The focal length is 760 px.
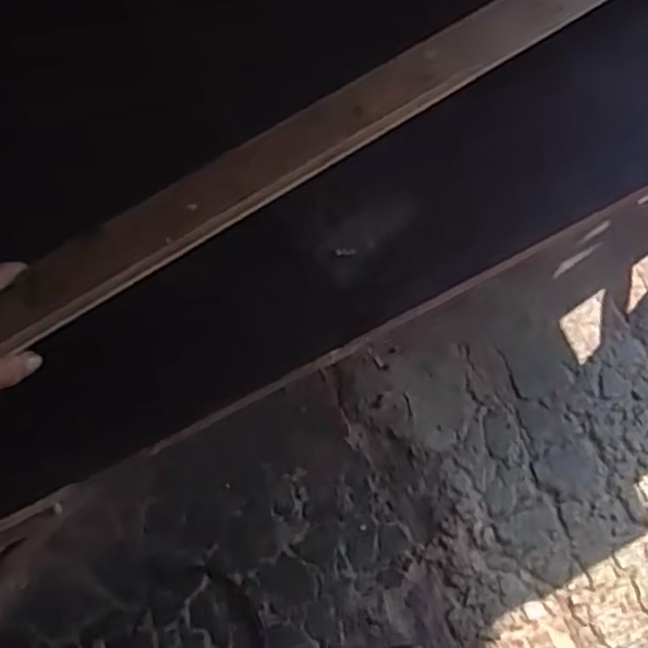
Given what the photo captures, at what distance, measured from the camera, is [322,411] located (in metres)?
1.39

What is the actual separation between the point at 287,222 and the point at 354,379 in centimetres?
74.9

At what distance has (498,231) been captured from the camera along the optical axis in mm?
725

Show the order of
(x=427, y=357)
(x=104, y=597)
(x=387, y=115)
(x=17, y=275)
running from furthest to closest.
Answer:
(x=427, y=357) → (x=104, y=597) → (x=387, y=115) → (x=17, y=275)

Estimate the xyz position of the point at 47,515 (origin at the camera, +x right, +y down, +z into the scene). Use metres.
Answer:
(-0.396, 0.276, 1.108)

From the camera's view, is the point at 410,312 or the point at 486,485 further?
the point at 486,485

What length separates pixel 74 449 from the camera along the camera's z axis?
0.66 m

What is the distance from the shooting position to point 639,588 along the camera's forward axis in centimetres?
125.3

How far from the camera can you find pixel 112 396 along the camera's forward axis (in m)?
0.66

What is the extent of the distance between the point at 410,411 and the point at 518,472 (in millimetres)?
221

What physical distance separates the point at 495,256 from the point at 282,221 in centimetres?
20.6

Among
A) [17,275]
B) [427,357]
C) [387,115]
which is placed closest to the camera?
[17,275]

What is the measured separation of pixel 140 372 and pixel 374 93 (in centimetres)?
32.2

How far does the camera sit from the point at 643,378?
1413mm

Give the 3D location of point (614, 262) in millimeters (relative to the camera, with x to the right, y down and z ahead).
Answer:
(581, -123, 1492)

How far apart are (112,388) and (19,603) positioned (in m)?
0.82

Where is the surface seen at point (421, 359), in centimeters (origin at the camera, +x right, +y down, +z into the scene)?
(18.6, 6.7, 143.2)

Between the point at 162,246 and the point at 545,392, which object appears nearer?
the point at 162,246

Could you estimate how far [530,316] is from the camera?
1459 millimetres

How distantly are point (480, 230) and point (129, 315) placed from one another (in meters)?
0.33

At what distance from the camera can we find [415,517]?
1.33m

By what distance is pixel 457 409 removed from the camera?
1.39m

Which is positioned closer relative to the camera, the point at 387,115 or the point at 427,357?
the point at 387,115
